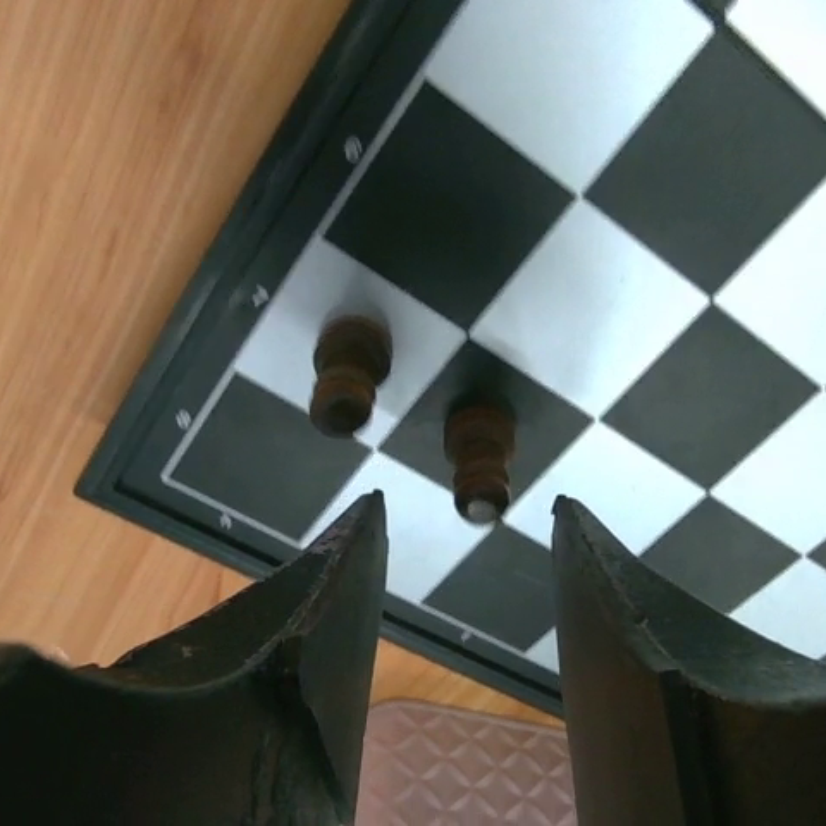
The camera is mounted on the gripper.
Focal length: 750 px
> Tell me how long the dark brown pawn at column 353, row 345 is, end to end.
Around 2.4 centimeters long.
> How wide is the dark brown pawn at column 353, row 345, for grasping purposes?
Just about 1.3 centimeters.
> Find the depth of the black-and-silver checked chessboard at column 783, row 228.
Depth: 14.3 centimeters.
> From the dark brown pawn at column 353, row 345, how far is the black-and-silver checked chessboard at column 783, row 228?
Roughly 8.7 centimeters in a straight line.
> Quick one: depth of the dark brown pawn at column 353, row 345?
14.8 centimeters from the camera.
